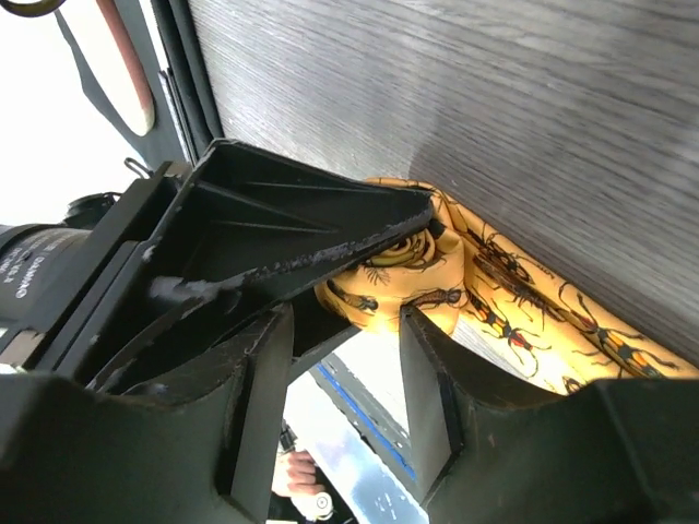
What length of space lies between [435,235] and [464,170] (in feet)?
0.081

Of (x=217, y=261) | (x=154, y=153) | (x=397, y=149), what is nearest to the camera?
(x=217, y=261)

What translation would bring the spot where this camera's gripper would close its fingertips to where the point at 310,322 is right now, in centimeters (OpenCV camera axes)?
(-1.3, 0.6, 1.8)

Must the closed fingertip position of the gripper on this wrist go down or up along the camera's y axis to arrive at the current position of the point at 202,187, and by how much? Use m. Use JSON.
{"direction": "up", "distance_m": 0.042}

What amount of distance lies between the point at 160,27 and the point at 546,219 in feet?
0.829

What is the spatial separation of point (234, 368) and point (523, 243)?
0.316 ft

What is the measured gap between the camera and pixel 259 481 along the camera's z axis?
0.318ft

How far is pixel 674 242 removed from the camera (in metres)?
0.098

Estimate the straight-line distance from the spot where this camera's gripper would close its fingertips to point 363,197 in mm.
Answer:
42

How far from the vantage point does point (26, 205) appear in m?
0.716

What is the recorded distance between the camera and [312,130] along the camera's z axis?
20.4cm

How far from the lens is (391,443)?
36.1 cm

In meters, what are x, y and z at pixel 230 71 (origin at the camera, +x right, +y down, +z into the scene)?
(-0.069, -0.108, 0.242)

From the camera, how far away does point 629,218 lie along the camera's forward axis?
0.104m

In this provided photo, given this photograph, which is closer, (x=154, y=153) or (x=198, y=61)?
(x=198, y=61)

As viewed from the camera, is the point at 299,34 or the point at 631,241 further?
the point at 299,34

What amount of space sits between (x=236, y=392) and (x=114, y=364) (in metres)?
0.037

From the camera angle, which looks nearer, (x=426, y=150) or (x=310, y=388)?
(x=426, y=150)

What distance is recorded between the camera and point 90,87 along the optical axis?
57.6cm

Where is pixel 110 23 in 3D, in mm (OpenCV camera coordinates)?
(-187, -185, 329)

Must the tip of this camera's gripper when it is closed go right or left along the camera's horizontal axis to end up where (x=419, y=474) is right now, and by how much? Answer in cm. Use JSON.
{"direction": "right", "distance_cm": 1.9}

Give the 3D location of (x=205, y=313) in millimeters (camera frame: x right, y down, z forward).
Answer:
(-39, 14, 115)

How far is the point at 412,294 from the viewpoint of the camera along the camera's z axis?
0.480ft

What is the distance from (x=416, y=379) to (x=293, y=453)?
847 mm

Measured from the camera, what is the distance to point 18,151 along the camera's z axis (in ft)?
2.164

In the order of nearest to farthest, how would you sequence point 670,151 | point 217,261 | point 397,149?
point 670,151 < point 217,261 < point 397,149

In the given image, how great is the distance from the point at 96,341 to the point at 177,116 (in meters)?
0.273
